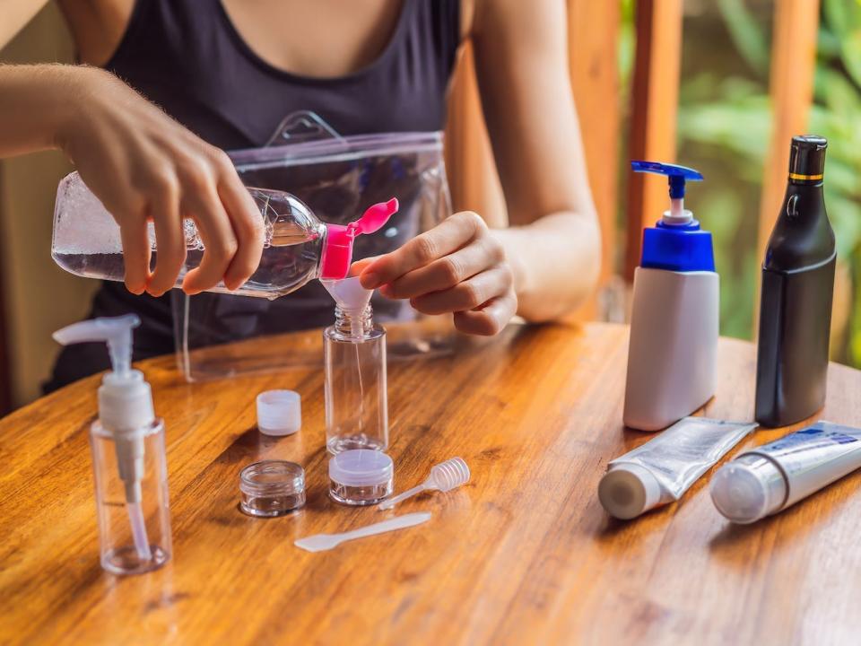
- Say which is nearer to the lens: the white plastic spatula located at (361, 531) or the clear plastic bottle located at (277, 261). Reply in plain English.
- The nearer one is the white plastic spatula.
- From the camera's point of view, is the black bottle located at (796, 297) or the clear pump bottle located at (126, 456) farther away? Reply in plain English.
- It would be the black bottle.
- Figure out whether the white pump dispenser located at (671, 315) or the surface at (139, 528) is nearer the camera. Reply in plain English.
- the surface at (139, 528)
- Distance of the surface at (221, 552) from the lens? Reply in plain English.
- Its depth is about 0.770 meters.
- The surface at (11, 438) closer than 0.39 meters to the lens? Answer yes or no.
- no
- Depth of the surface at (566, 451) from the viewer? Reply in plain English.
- Its depth is about 0.881 meters.
